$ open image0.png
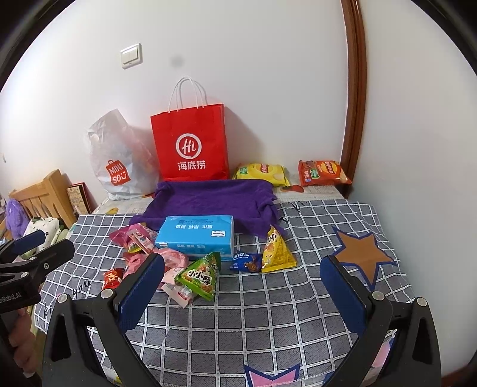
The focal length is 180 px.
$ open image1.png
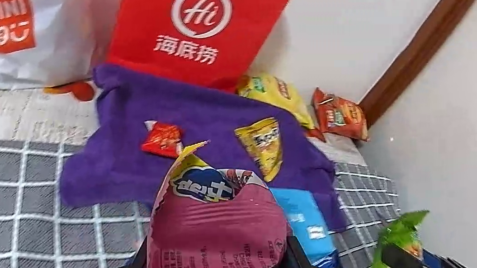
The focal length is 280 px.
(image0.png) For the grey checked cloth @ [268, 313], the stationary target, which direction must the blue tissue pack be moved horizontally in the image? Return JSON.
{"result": "right"}
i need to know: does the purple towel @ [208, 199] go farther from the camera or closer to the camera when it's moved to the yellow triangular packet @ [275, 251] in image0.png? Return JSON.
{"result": "closer"}
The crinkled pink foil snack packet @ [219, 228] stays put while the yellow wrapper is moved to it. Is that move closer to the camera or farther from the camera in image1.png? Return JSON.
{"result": "closer"}
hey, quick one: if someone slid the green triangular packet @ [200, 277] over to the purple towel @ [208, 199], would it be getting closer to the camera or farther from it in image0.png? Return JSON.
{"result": "farther"}
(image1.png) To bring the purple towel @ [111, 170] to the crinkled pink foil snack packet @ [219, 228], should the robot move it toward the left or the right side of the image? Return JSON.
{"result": "right"}
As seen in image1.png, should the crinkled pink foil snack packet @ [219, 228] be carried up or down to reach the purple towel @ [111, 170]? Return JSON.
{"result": "up"}
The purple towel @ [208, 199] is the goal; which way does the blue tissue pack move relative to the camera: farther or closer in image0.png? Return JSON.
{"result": "farther"}
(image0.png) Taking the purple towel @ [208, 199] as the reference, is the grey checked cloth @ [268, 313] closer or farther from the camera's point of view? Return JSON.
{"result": "closer"}
